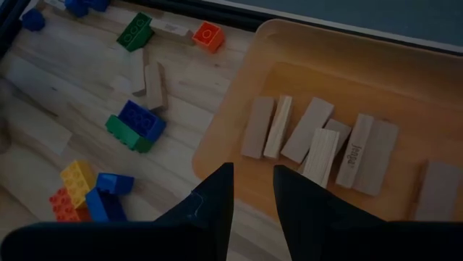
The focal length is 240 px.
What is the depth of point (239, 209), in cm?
27.4
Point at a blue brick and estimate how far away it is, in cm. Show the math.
Location: (137, 117)
Edges: (135, 131), (148, 111)
Apparent span = √((148 − 135)² + (131 − 111)²) = 24 px
Physical span ≈ 3.2 cm
Depth = focal length × physical span / apparent span = 240 × 3.2 / 24 = 32.0 cm
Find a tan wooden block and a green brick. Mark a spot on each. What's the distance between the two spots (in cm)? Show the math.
Tan wooden block: at (256, 131), depth ≈ 27.6 cm
Green brick: at (139, 144), depth ≈ 30.9 cm
Difference across the image ≈ 15.2 cm
Depth difference = 30.9 − 27.6 = 3.3 cm
Total distance = √(difference across the image² + depth difference²) = √(15.2² + 3.3²) = 15.6 cm
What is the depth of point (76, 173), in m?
0.33
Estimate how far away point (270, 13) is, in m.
0.32
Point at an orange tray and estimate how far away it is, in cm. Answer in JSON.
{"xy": [389, 80], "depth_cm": 25.3}
